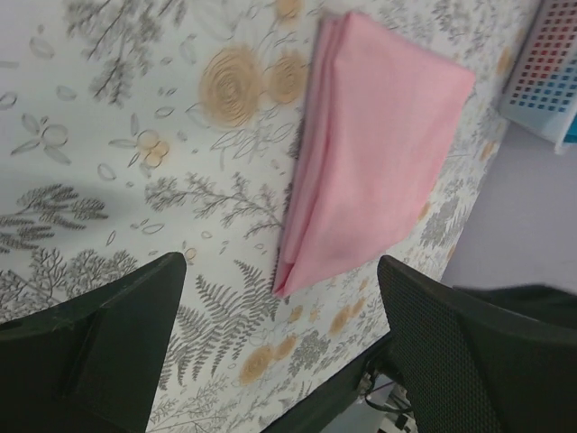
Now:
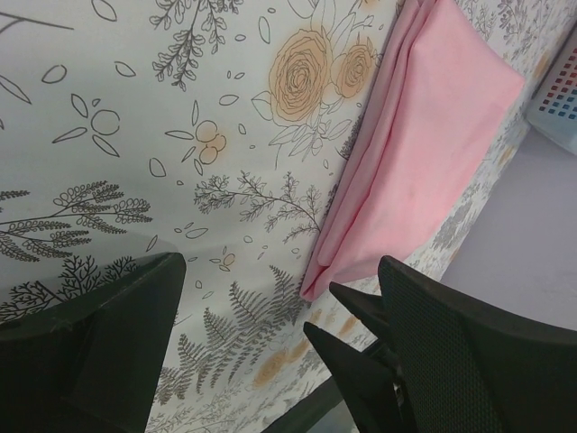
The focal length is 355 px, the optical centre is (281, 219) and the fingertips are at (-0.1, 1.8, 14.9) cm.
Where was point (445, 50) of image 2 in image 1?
[371, 59]
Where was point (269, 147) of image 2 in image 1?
[212, 151]
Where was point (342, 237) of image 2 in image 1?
[301, 236]
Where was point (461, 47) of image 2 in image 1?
[388, 53]
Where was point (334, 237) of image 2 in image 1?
[294, 235]
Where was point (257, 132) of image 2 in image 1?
[197, 138]
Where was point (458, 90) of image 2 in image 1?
[396, 92]
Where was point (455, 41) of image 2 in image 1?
[380, 49]
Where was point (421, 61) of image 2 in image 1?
[344, 75]
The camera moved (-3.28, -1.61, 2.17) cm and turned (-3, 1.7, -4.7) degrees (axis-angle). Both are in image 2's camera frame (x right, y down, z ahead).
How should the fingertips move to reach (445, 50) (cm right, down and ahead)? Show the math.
Same point in image 1: (371, 59)
Lens distortion: small
Without the rotation = (371, 59) rotated by (3, -1.7, 4.7) degrees = (376, 45)
Disparity in x = 376 - 445 = -69 px
Pixels from centre = 376 - 281 = 95 px
Depth = (focal length * move right - pixels from centre * move ahead) / disparity = (355 * (-3.28) - 95 * 2.17) / (-69) = (-1164.4 - 206.15) / (-69) = -1370.55 / (-69) = 19.9 cm
Right of the camera: about 9.4 cm
Down from the camera: about -9.6 cm
Offset = (right, down, depth) - fingertips = (9.4, -9.6, 19.9) - (-0.1, 1.8, 14.9) = (9.5, -11.4, 5.0) cm
Would the fingertips close on that exact spot? no
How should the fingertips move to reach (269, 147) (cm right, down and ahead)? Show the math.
Same point in image 1: (212, 151)
Lens distortion: small
Without the rotation = (212, 151) rotated by (3, -1.7, 4.7) degrees = (207, 125)
Disparity in x = 207 - 269 = -62 px
Pixels from centre = 207 - 281 = -74 px
Depth = (focal length * move right - pixels from centre * move ahead) / disparity = (355 * (-3.28) - (-74) * 2.17) / (-62) = (-1164.4 - (-160.58)) / (-62) = -1003.82 / (-62) = 16.2 cm
Right of the camera = (x - centre x) * depth / focal length = (269 - 281) * 16.2 / 355 = -0.5 cm
Down from the camera = (y - centre y) * depth / focal length = (147 - 219) * 16.2 / 355 = -3.3 cm
Offset = (right, down, depth) - fingertips = (-0.5, -3.3, 16.2) - (-0.1, 1.8, 14.9) = (-0.4, -5.1, 1.3) cm
Would the fingertips close on that exact spot? no
